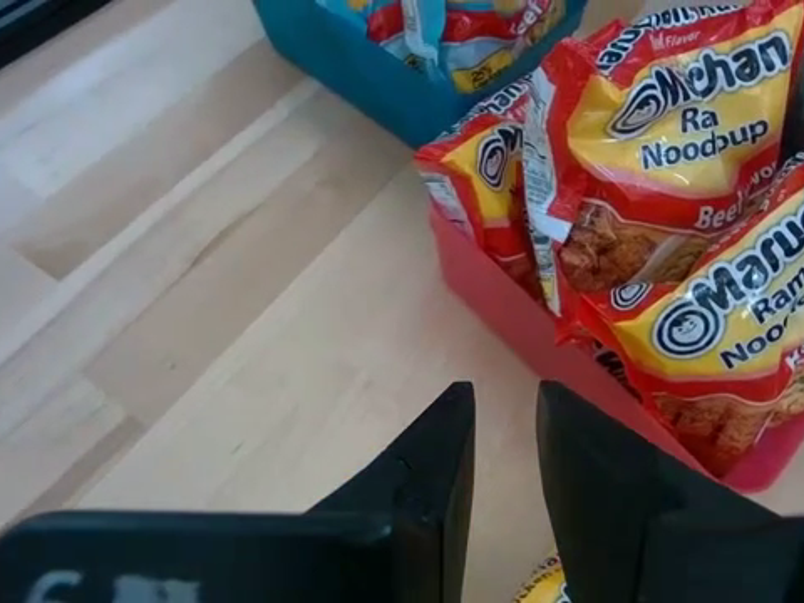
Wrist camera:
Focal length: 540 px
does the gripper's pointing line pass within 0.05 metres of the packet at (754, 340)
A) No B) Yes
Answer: A
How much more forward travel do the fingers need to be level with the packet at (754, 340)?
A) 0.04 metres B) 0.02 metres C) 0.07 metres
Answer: C
